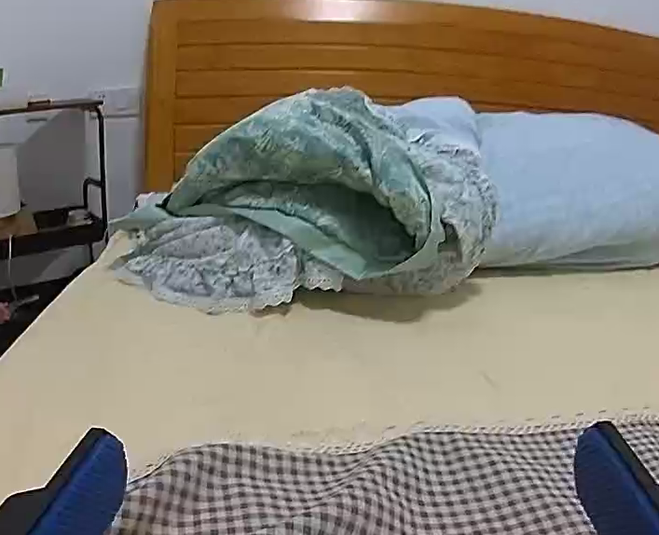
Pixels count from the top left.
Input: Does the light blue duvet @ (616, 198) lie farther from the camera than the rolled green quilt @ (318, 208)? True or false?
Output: true
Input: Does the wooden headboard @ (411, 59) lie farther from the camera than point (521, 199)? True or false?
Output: true
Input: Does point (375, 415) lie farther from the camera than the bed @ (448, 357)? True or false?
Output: false
